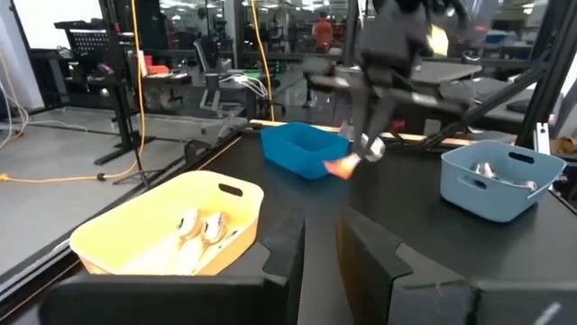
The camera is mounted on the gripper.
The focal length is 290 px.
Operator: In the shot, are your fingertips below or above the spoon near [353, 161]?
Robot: Below
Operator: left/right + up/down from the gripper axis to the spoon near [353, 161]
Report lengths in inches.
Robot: Right by 2.3 in, then down by 2.0 in
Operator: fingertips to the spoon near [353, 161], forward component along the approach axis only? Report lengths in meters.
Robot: Around 0.208 m
